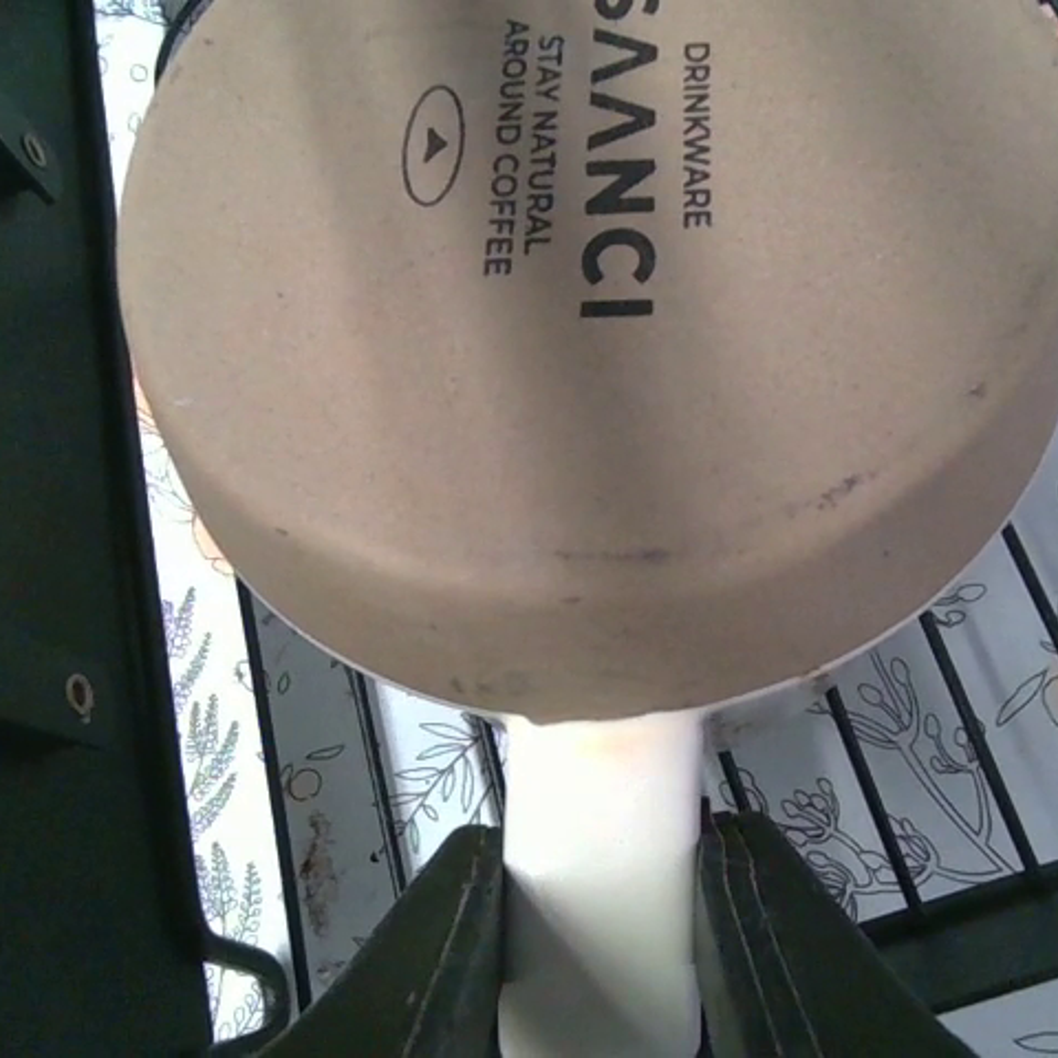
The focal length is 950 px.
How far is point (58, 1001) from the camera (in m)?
0.110
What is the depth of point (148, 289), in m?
0.087
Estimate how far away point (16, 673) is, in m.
0.114
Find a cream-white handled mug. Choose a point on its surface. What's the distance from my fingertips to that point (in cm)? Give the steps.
Where the fingertips would meet: pixel (616, 874), depth ≈ 9.5 cm
Cream-white handled mug: pixel (602, 274), depth ≈ 8.0 cm
Ahead = object depth - fingertip depth = 8.0 - 9.5 = -1.5 cm
Right of the fingertips ≈ -0.1 cm
Down from the fingertips ≈ -5.6 cm
Distance = √(ahead² + right² + down²) = √((-1.5)² + (-0.1)² + (-5.6)²) = 5.8 cm
